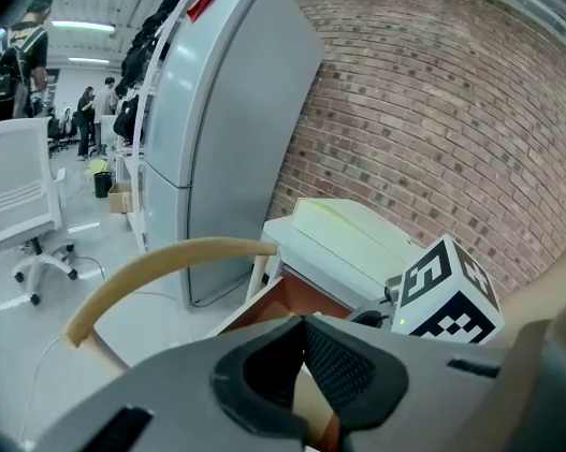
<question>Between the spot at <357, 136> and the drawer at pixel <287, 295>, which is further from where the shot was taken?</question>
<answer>The spot at <357, 136>.</answer>
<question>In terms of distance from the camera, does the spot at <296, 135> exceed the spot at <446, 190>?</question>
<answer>Yes.</answer>
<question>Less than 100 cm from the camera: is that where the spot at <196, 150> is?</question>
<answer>Yes.</answer>
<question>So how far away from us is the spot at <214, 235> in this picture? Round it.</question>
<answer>73 cm.</answer>
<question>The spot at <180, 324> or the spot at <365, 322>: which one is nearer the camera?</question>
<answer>The spot at <365, 322>.</answer>
